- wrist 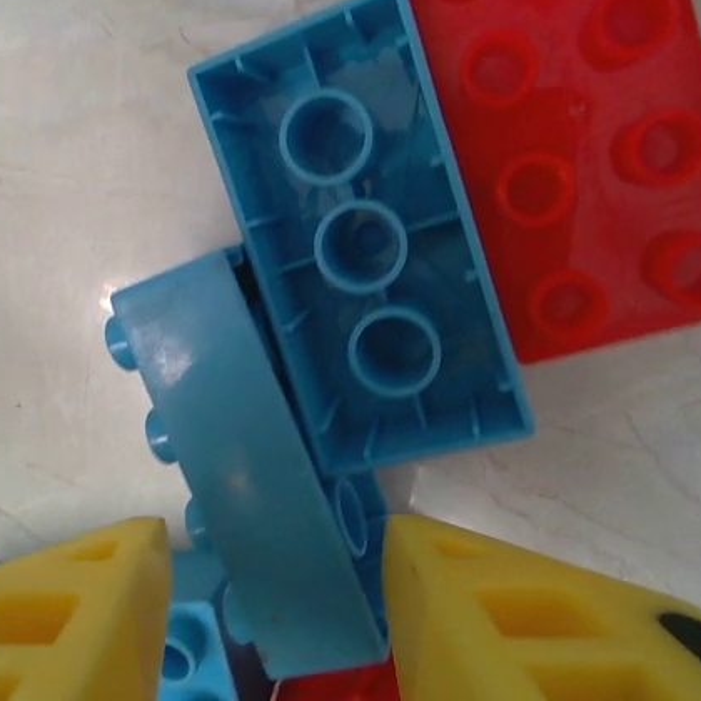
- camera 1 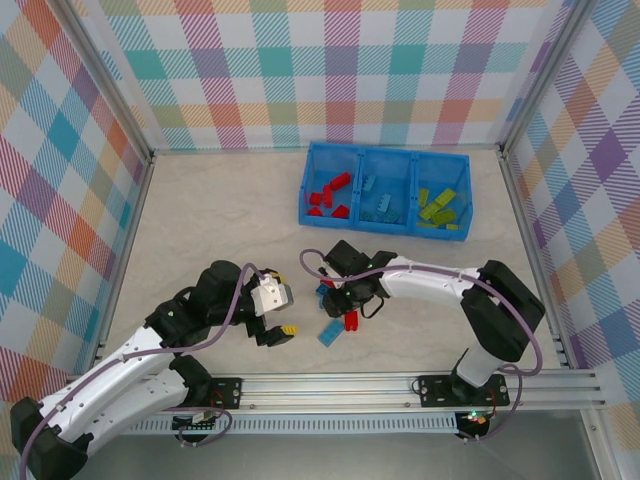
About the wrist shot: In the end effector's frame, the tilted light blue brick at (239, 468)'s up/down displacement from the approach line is 1.0 cm up.
